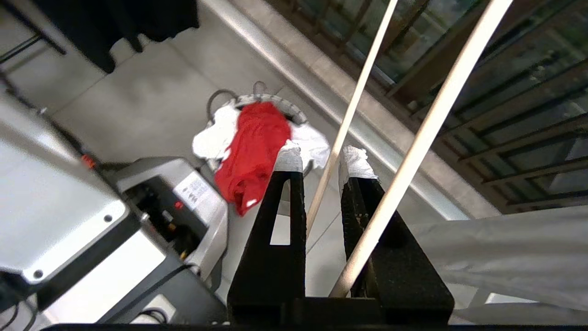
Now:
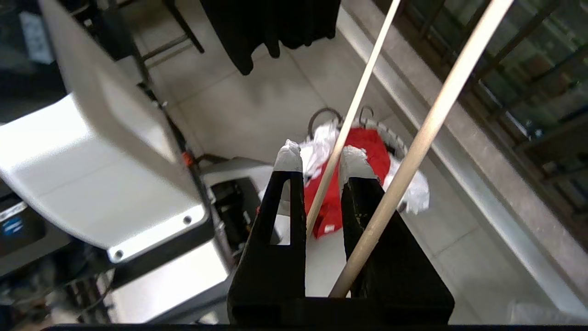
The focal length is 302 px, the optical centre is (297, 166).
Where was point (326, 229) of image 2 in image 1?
[248, 204]
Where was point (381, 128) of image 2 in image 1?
[275, 99]
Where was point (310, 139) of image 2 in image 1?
[212, 123]
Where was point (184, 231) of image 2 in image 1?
[107, 231]
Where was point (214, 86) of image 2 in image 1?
[90, 90]
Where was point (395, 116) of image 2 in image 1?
[287, 86]
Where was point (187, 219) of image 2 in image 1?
[107, 218]
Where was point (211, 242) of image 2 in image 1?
[139, 233]
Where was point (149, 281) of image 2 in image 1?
[82, 288]
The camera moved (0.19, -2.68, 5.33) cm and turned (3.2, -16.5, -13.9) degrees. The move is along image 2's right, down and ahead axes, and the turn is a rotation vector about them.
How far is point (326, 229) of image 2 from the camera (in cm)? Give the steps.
Same point in image 1: (248, 204)
Lens distortion: small
Corrected for the turn = (248, 204) rotated by (-3.2, 16.5, 13.9) degrees = (325, 218)
Shift in y = 218 − 229 = -11 px
Pixels from centre = 218 − 166 = 52 px
Depth = (focal length × move down − pixels from centre × move ahead) ÷ shift = (302 × (-2.68) − 52 × 5.33) ÷ (-11) = (-809.36 − 277.16) ÷ (-11) = -1086.52 ÷ (-11) = 98.8 cm
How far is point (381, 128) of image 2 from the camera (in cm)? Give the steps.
Same point in image 1: (275, 99)
Lens distortion: small
Corrected for the turn = (275, 99) rotated by (-3.2, 16.5, 13.9) degrees = (377, 122)
Shift in y = 122 − 128 = -6 px, too small to triangulate
Depth by eye ≈ 106.2 cm
